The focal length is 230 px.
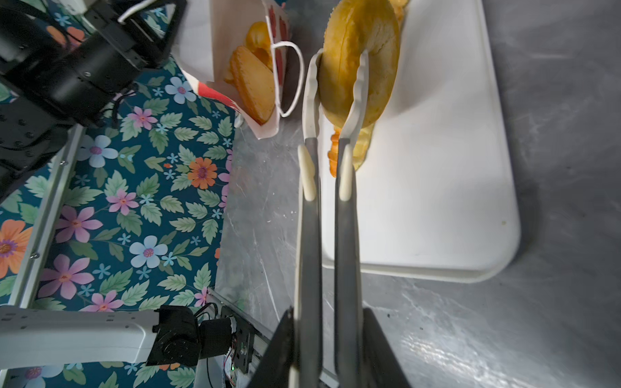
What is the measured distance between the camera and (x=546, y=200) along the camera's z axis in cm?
12.8

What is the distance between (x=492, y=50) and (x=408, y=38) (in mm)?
92

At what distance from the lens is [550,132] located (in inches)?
5.13

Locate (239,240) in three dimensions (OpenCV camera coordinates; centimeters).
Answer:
(-17.6, 11.0, 59.2)

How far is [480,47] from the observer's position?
0.170 metres

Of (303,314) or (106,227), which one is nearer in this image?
(303,314)

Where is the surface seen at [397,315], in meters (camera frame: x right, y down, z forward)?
(0.078, 0.101, 0.200)

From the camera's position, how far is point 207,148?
0.843 m

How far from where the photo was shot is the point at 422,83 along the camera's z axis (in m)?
0.209

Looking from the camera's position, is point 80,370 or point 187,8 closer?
point 187,8

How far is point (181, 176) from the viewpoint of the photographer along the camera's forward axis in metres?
0.787

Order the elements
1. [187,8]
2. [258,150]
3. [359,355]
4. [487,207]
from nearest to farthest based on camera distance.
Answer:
1. [359,355]
2. [487,207]
3. [187,8]
4. [258,150]

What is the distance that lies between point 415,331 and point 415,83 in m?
0.211

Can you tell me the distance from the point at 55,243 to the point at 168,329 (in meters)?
0.454

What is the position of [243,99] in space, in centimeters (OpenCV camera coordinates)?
(-12.7, -17.2, 44.9)

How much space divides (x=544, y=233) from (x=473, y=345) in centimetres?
8.3

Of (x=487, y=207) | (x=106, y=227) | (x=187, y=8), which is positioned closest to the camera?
(x=487, y=207)

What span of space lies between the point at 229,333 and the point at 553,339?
1.642 ft

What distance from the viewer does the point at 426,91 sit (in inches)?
8.04

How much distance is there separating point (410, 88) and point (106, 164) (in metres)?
0.824

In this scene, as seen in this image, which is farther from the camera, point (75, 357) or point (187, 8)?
point (75, 357)

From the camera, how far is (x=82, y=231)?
649mm

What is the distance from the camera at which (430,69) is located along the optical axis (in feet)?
0.667
